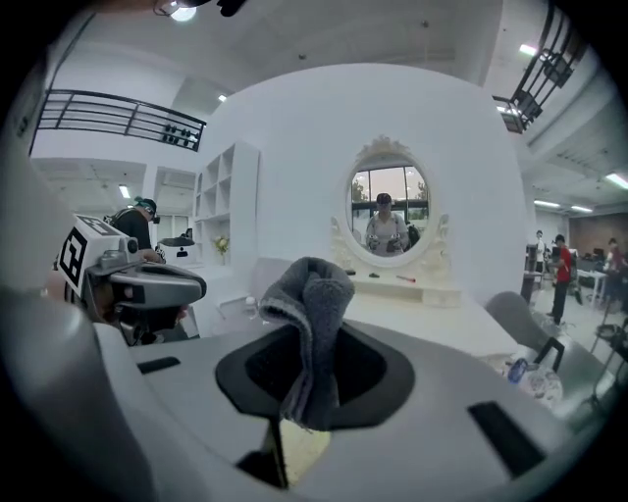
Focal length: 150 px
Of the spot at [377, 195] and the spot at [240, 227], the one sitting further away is the spot at [240, 227].
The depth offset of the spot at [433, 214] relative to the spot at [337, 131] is -21.5 cm.
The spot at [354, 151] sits 77.6 cm from the camera.
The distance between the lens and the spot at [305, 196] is 97.5 cm.
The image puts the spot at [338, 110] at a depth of 80.1 cm.
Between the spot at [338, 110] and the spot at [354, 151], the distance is 38.6 cm.
